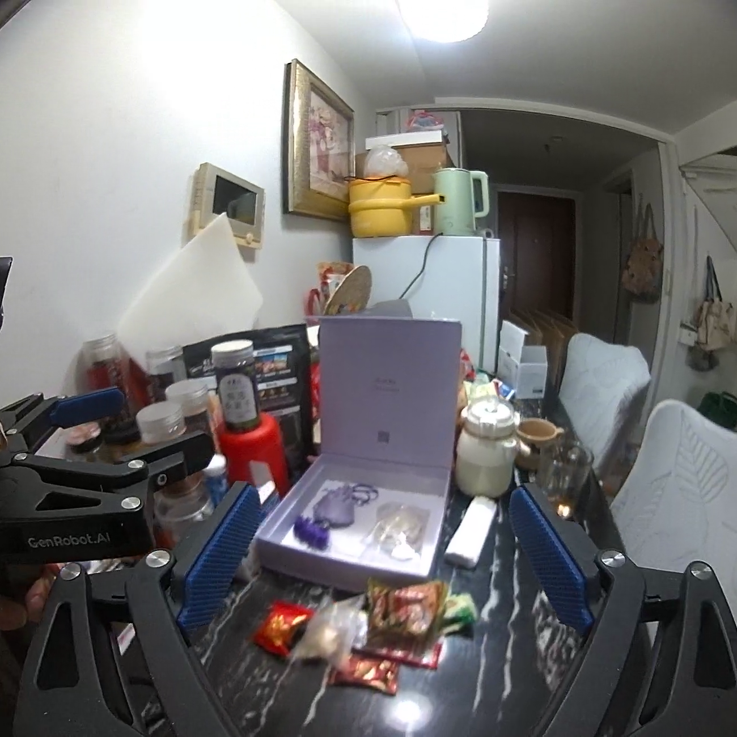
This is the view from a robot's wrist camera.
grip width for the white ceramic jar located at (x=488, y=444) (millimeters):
94
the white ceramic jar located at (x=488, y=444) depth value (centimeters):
50.3
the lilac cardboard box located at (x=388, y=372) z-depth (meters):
0.531
